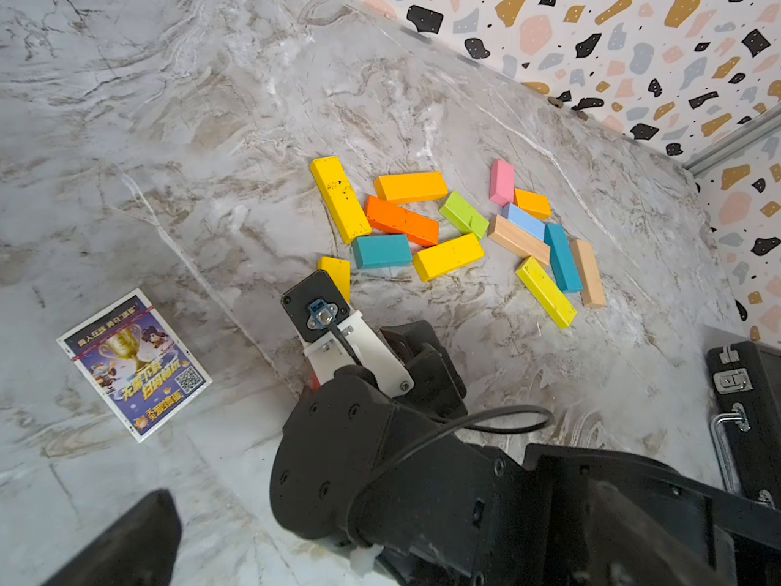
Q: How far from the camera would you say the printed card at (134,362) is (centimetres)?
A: 29.6
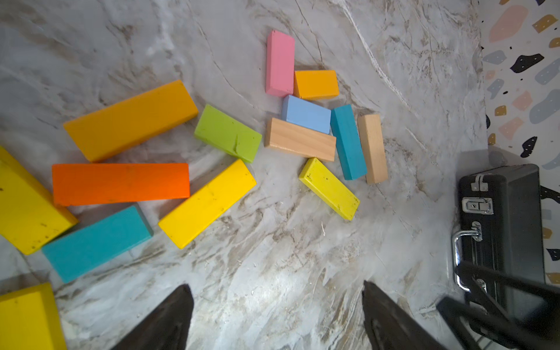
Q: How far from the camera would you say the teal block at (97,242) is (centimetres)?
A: 15.0
